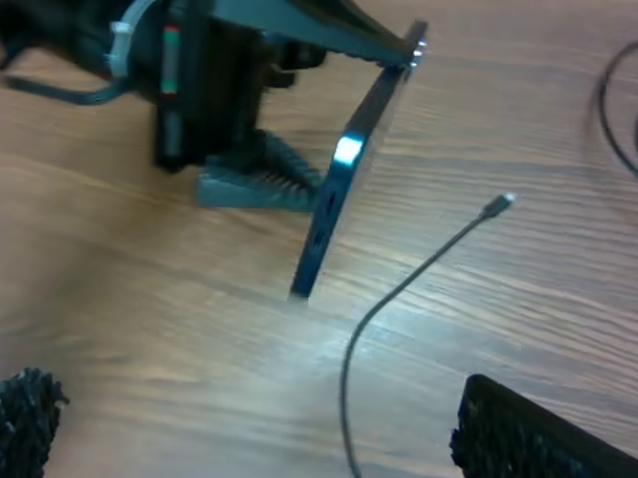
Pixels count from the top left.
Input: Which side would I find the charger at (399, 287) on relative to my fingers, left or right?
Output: Right.
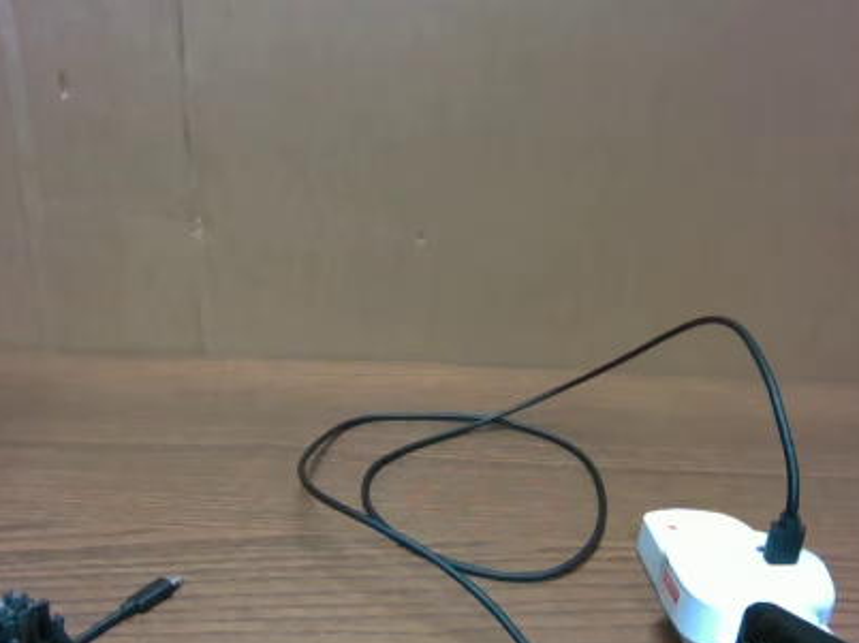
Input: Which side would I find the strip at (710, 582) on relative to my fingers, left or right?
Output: Right.
